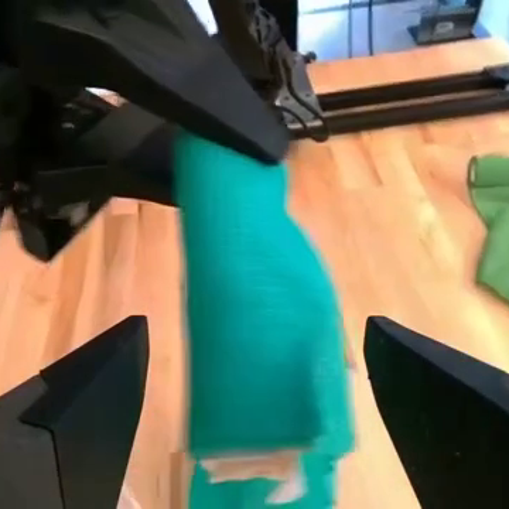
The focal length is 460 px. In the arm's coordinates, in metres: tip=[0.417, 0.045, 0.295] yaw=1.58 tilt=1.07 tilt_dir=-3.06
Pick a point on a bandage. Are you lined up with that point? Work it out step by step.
Bandage: at (249, 311)
Going straight down, the gripper lands at: (260, 333)
Offset right in the image ≈ -0.002 m
Offset up in the image ≈ -0.002 m
Image right, in the arm's axes = (cos(yaw), sin(yaw)) = (cos(1.58), sin(1.58)) = (-0.009, 1.000)
Image up, in the arm's axes = (-sin(yaw), cos(yaw)) = (-1.000, -0.009)
Move = offset right × image right + offset up × image up = -0.002 × (-0.009, 1.000) + (-0.002) × (-1.000, -0.009) = (0.002, -0.002) m
Goal = tip + move = (0.417, 0.045) + (0.002, -0.002) = (0.419, 0.043) m
Distance to move = √(0.002² + (-0.002)²) = 0.003 m
Lined up (within 0.02 m)? 0.003 < 0.02, so yes
